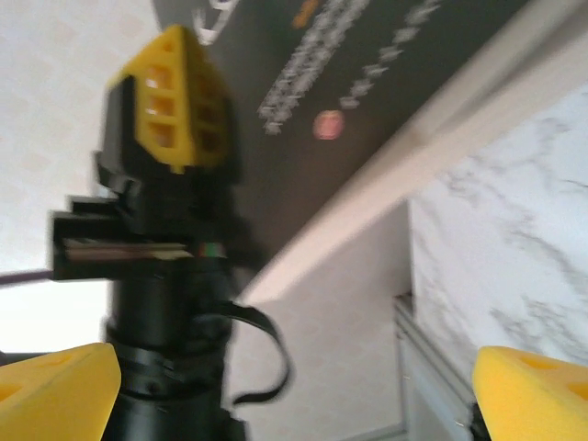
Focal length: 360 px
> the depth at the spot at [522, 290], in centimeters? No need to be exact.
30cm
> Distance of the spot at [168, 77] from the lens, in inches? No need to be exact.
6in
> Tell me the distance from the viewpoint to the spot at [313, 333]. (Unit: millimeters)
594mm
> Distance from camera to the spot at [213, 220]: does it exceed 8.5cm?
Yes
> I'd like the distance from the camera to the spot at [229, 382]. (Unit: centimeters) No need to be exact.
57cm
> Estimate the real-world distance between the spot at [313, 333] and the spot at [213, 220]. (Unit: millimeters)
490mm
